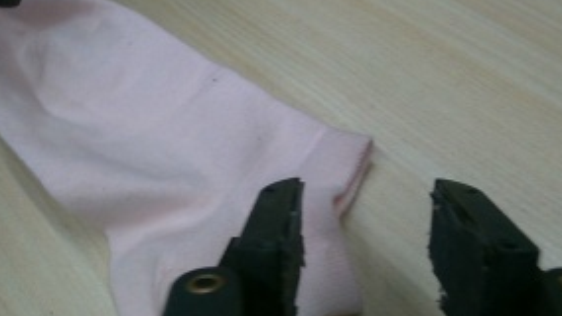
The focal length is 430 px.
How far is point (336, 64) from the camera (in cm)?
16.7
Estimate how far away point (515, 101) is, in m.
0.152
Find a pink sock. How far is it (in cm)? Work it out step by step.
Pixel: (152, 141)
Opposite edges: (28, 164), (363, 164)
Size in the image = 363 - 28 = 335 px
True size ≈ 11.3 cm
Depth = focal length × true size / size in the image = 430 × 11.3 / 335 = 14.5 cm
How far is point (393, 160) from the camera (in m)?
0.146
